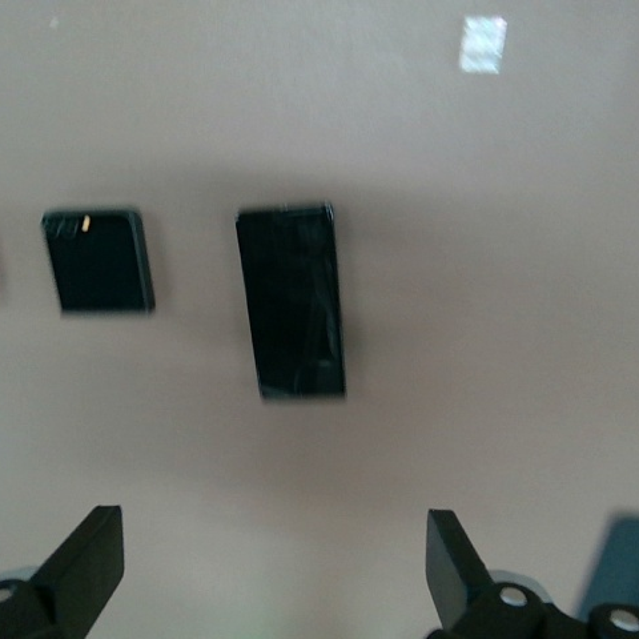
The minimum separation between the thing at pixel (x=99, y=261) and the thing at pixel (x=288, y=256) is 7.2 cm.
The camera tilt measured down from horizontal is 67 deg.
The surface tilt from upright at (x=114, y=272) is 89 deg.
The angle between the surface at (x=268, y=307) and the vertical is 89 deg.
